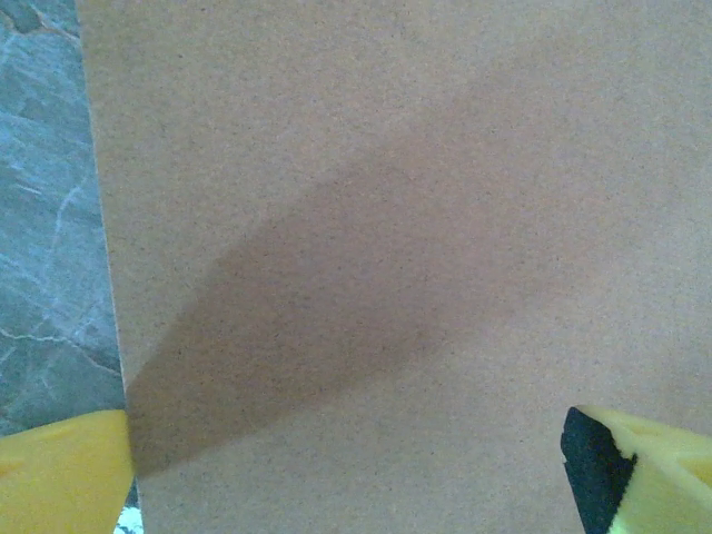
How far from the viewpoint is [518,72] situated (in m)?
0.119

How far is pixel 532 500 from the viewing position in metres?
0.127

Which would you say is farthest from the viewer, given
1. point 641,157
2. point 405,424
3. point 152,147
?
point 641,157

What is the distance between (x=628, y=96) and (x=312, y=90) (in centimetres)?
9.8

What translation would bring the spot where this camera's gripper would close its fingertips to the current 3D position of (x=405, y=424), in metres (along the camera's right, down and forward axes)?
(0.013, 0.006, 0.020)

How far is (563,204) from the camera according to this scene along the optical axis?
0.126m

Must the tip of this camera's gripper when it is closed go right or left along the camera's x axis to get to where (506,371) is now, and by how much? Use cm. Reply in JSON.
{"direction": "right", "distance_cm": 4.2}

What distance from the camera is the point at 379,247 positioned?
0.356 ft

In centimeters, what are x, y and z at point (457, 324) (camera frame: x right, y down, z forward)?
(2.9, 1.5, 11.7)

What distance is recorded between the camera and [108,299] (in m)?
0.091

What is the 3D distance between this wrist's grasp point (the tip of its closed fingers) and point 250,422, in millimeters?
26

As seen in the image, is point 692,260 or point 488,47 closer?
point 488,47

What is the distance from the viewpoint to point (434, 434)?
0.382 feet

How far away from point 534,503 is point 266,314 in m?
0.098

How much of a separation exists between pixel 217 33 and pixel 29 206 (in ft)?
0.172

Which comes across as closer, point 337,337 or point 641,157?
point 337,337

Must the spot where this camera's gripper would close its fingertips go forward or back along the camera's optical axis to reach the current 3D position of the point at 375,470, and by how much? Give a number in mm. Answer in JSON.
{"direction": "forward", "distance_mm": 18}

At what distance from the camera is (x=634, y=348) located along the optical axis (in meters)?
0.134

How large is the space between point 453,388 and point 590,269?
5.6cm

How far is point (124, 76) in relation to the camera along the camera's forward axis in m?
0.089

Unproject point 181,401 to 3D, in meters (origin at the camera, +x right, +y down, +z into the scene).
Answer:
(-0.037, 0.030, 0.097)

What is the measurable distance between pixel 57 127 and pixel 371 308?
7.7cm

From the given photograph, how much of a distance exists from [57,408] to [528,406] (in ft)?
0.380

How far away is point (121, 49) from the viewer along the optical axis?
0.089 metres

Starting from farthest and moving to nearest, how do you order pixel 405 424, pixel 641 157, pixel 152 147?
pixel 641 157 > pixel 405 424 > pixel 152 147

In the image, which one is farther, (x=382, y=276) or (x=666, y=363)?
(x=666, y=363)

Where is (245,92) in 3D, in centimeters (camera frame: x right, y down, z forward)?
(-2.3, -3.9, 9.6)
